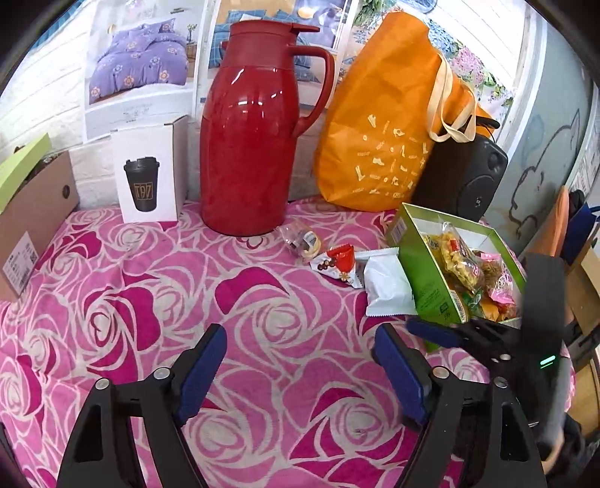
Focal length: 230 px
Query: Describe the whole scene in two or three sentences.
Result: A table covered with a pink rose-patterned cloth stands against a white brick-look wall with pictures of bedding on it. A red jug, an orange bag, a white box with a cup printed on it and an open green box of wrapped snacks sit on the table. Dark gripper parts with blue pads reach in from the bottom of the view.
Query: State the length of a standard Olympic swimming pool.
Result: 50 metres
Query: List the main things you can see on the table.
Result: Jug, tote bag, boxes, wrapped snacks, white packet, black speaker-like object
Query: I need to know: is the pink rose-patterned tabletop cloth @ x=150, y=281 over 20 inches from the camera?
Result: no
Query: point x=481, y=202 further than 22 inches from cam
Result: no
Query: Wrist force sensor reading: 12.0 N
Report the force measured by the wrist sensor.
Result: The wrist sensor measures a force of 12.0 N.
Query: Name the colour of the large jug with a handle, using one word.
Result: Red
